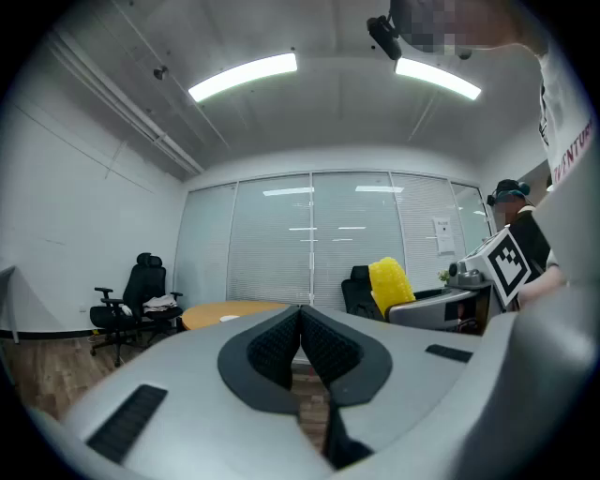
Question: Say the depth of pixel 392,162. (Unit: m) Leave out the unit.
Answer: 1.68

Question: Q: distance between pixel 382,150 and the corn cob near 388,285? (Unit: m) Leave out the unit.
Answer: 2.38

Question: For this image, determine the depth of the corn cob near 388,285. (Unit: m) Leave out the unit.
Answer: 0.16

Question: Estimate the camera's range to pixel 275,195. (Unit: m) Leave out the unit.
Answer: 1.83

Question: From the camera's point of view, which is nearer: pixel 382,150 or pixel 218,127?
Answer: pixel 382,150

